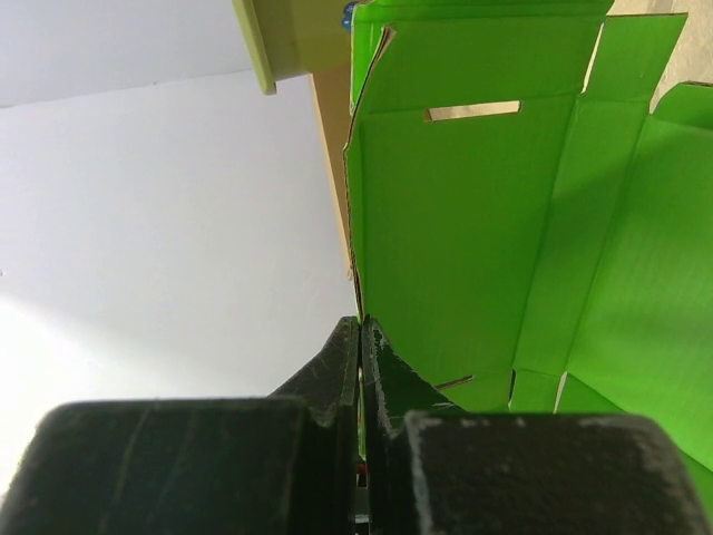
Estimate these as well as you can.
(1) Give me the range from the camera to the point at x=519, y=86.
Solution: About 5.3 in.
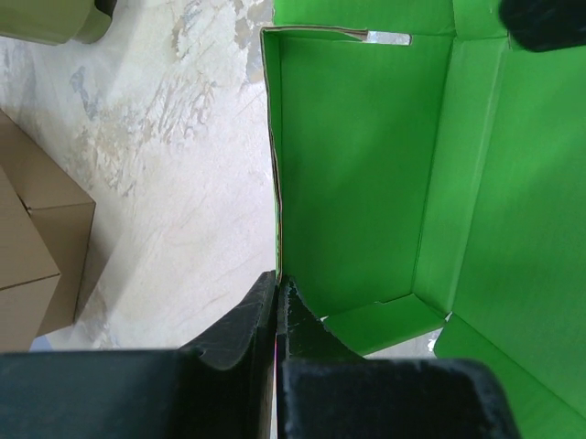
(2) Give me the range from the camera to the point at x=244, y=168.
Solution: About 10.2 in.
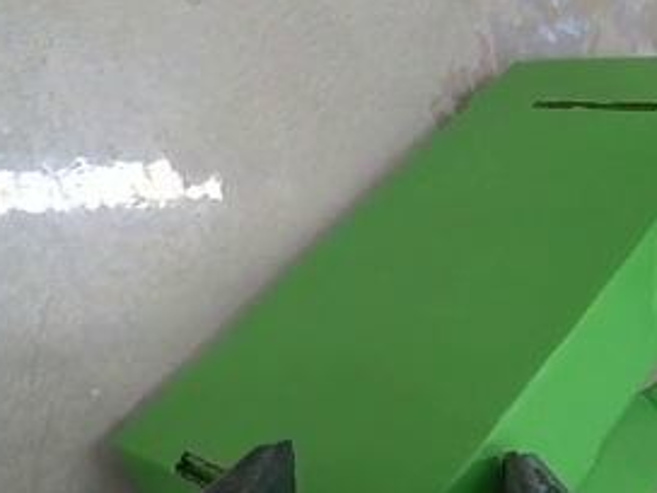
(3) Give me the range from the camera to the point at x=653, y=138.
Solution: About 7.7 in.
